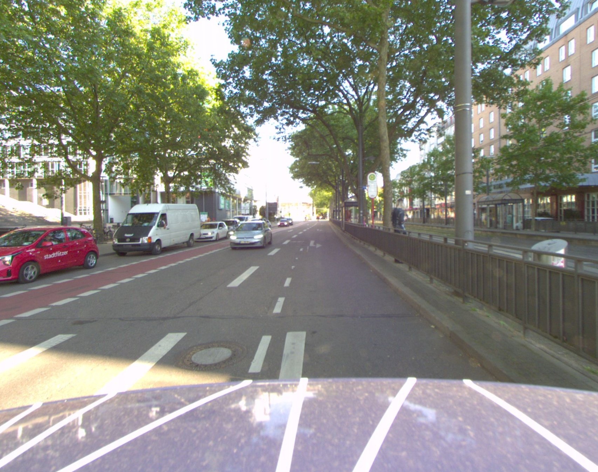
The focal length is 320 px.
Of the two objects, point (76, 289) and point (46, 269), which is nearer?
point (76, 289)

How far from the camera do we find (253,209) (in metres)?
55.5

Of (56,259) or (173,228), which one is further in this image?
(173,228)

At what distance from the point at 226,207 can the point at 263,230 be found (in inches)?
2005

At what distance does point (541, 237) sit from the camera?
1911 cm

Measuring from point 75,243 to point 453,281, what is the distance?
36.6 ft

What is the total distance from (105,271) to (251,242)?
6.51 meters

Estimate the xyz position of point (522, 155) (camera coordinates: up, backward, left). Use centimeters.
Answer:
(606, -2328, -1672)

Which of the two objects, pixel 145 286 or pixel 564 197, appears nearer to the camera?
pixel 145 286

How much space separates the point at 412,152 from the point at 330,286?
3990 cm

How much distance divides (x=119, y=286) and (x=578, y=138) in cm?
3047

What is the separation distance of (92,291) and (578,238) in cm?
2245

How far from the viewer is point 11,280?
26.6ft

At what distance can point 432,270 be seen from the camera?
20.0ft

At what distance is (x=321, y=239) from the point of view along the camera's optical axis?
2297cm

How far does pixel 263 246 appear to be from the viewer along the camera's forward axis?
646 inches

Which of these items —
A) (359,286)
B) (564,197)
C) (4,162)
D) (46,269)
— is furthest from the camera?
(564,197)

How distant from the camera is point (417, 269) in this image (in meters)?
7.01

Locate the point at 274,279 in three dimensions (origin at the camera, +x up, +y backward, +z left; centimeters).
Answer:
(-117, -879, 68)

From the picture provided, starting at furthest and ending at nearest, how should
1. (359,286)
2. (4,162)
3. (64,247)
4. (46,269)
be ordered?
(4,162), (64,247), (46,269), (359,286)

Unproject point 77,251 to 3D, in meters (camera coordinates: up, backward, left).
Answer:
(-0.49, -10.35, 7.08)

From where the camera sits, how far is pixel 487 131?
52929 mm

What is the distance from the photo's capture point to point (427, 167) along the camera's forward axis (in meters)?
47.3
